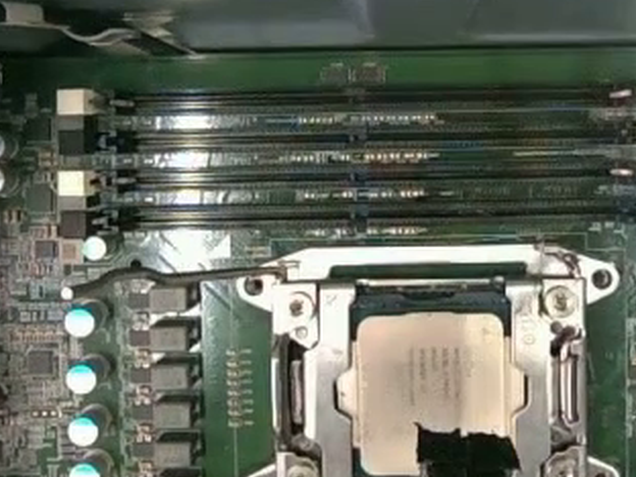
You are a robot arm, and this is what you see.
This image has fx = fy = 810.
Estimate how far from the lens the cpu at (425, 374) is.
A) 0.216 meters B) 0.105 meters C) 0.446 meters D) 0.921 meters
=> A) 0.216 meters
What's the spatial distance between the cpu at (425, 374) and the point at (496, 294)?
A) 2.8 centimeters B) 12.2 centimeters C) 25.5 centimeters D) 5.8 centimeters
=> A) 2.8 centimeters
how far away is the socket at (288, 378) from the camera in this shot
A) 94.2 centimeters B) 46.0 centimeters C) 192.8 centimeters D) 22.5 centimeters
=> D) 22.5 centimeters
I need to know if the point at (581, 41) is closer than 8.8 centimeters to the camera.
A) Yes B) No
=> B) No
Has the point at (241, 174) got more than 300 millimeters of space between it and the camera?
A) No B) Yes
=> A) No
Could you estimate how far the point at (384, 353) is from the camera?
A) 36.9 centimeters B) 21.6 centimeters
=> B) 21.6 centimeters
